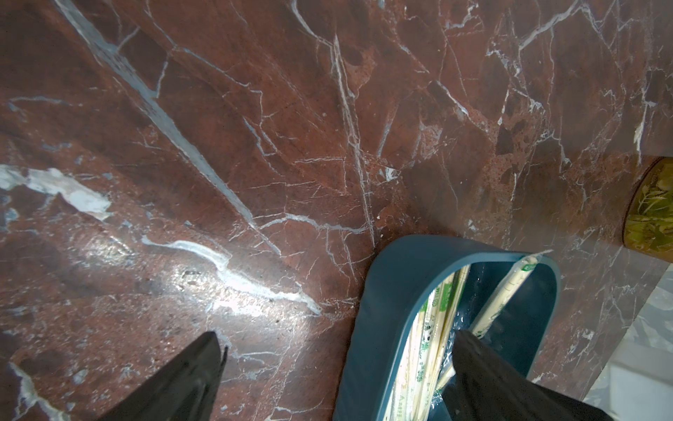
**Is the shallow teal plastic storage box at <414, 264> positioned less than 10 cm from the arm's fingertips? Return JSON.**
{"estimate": true}

